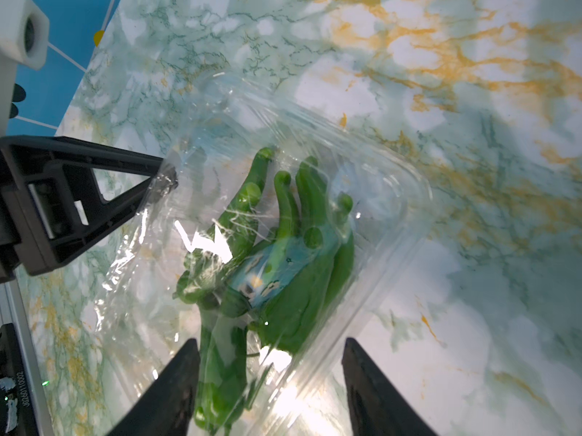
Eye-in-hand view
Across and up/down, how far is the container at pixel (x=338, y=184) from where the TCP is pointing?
4.8 cm to the right / 3.2 cm up
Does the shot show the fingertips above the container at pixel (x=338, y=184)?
no
